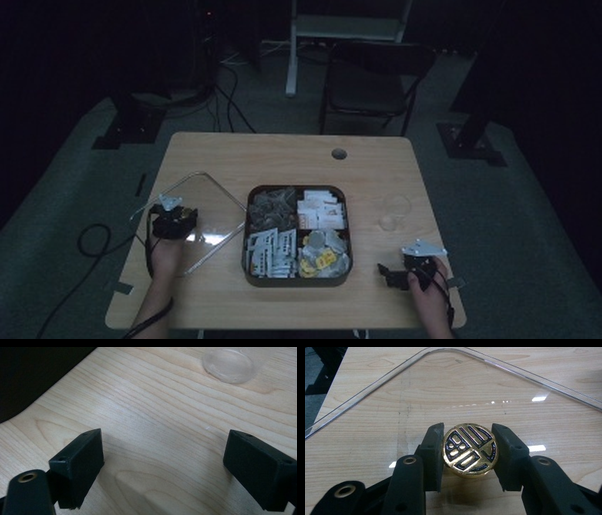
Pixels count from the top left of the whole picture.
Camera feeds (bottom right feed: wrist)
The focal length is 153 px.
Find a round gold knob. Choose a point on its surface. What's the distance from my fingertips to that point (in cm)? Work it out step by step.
Where the fingertips would meet: pixel (466, 441), depth ≈ 11.4 cm
Round gold knob: pixel (470, 449), depth ≈ 7.5 cm
Ahead = object depth - fingertip depth = 7.5 - 11.4 = -3.9 cm
Right of the fingertips ≈ -0.1 cm
Down from the fingertips ≈ 0.2 cm
Total distance = sqrt(ahead^2 + right^2 + down^2) = sqrt((-3.9)^2 + (-0.1)^2 + 0.2^2) = 3.9 cm
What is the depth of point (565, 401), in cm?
15.3
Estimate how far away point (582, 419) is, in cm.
14.1
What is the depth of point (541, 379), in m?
0.172
